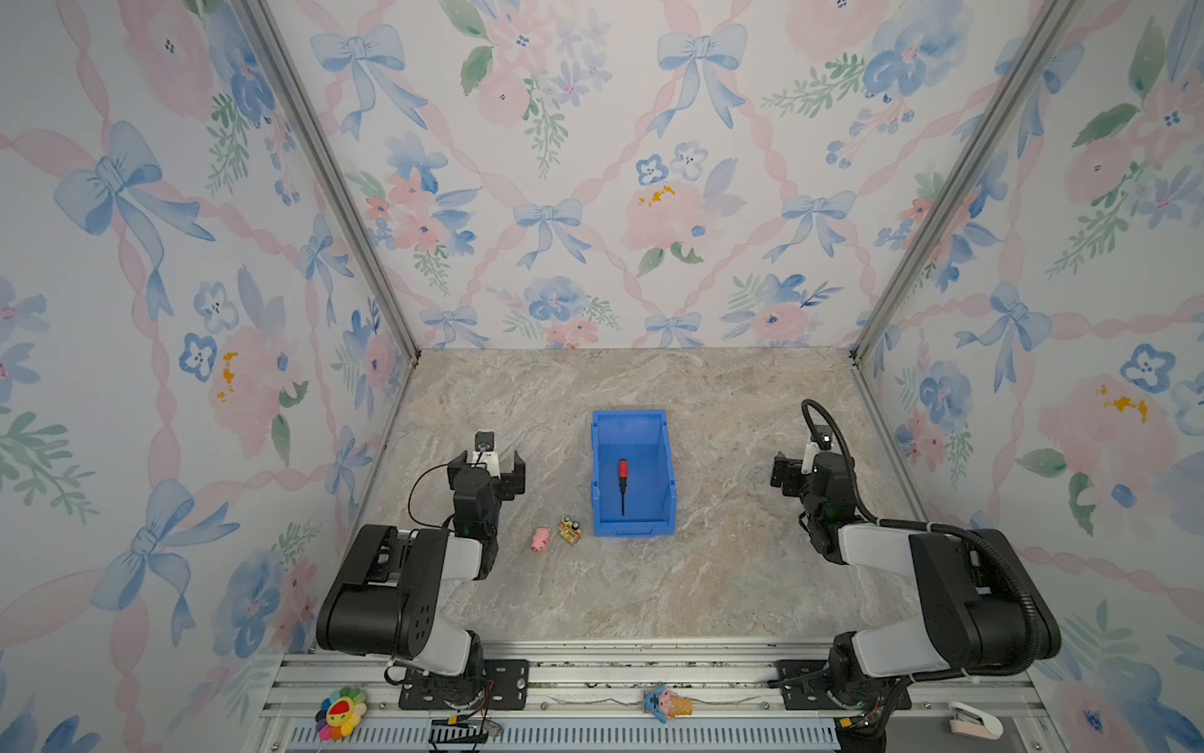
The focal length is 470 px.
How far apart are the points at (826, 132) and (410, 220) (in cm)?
82.5
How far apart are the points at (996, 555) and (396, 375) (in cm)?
120.7
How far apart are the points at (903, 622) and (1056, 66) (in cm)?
86.1
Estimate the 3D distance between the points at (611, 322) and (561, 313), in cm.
12.9
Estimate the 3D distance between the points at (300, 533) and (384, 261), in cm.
59.2
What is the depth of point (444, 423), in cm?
109.1
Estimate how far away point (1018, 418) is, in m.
0.781
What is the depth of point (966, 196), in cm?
89.3
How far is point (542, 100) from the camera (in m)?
0.816
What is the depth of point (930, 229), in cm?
95.5
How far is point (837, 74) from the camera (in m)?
0.780
